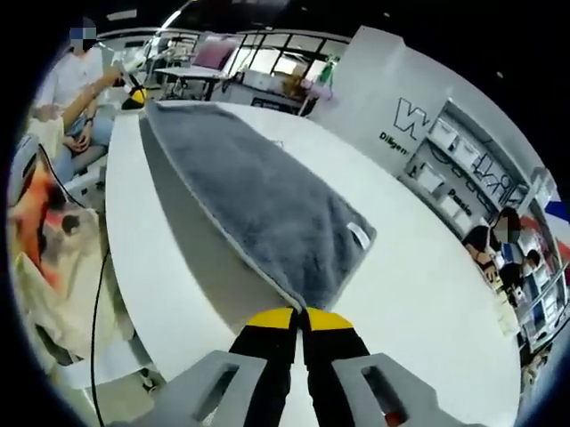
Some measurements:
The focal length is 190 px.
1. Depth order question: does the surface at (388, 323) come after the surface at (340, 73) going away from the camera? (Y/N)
N
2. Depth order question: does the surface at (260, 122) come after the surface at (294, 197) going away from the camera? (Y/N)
Y
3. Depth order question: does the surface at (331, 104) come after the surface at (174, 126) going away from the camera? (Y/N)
Y
